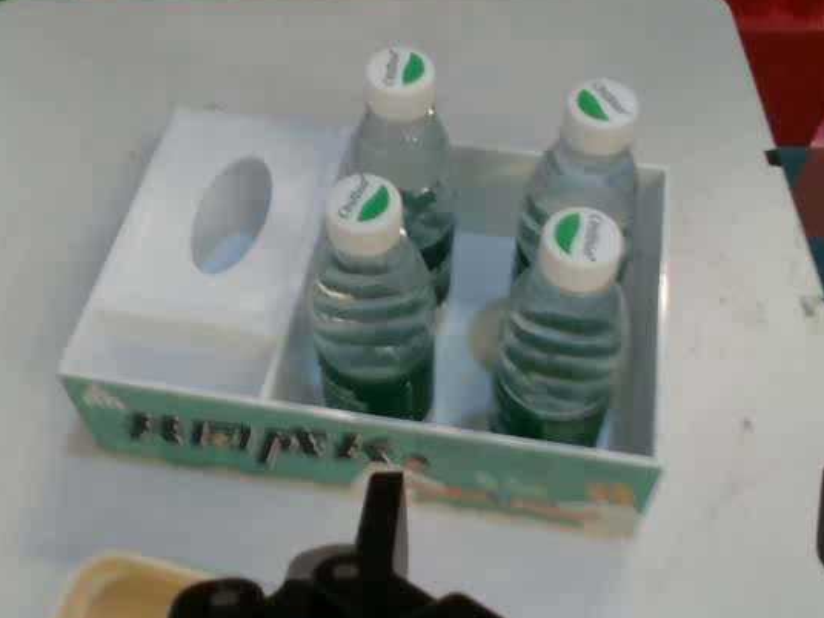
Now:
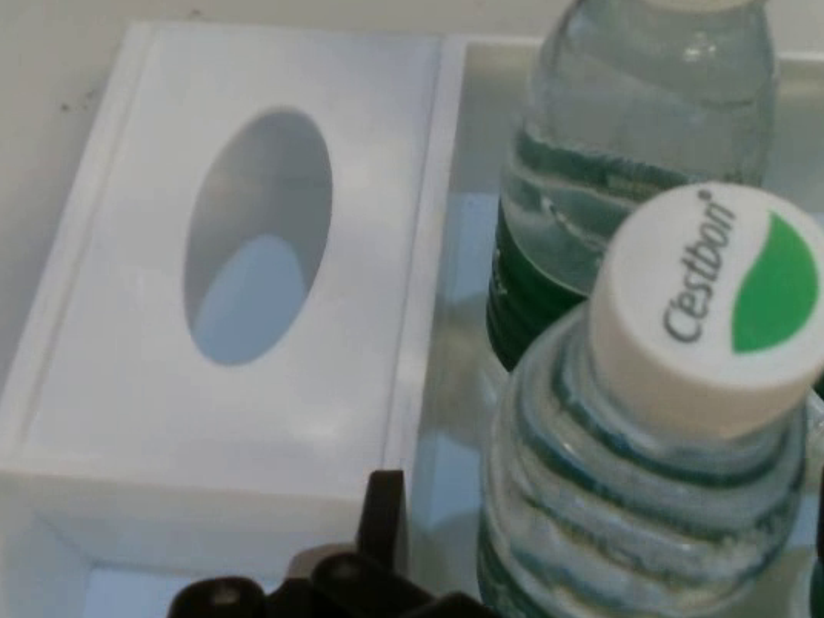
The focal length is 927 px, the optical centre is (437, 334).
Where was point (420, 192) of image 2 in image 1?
[314, 202]
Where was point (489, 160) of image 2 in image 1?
hidden
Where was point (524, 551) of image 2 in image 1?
[318, 329]
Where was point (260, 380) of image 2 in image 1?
[223, 281]
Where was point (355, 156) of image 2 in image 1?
[285, 183]
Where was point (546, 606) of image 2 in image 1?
[330, 359]
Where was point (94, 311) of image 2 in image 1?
[146, 246]
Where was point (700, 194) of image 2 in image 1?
[361, 177]
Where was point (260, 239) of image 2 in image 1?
[237, 233]
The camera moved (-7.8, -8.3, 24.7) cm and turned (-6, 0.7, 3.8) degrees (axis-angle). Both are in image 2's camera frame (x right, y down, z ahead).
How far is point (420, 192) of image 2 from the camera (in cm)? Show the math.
In image 1: (314, 202)
Lens distortion: small
With the camera's turn undone = (314, 202) rotated by (6, -0.7, -3.8) degrees = (288, 110)
Disparity in x = 288 - 420 = -132 px
Pixels from centre = 288 - 437 = -149 px
Depth = (focal length * move right - pixels from centre * move ahead) / disparity = (927 * (-7.8) - (-149) * 24.7) / (-132) = (-7230.6 - (-3680.3)) / (-132) = -3550.3 / (-132) = 26.9 cm
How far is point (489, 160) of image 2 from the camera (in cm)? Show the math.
In image 1: hidden, so can't triangulate
Depth: about 33.3 cm
